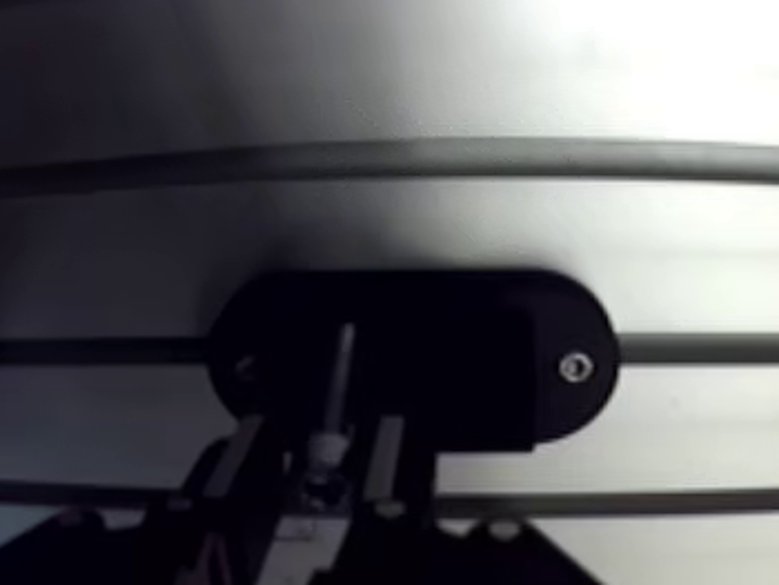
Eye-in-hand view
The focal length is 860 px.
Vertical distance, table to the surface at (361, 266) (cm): 0.0
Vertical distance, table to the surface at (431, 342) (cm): 1.9
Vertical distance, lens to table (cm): 19.6
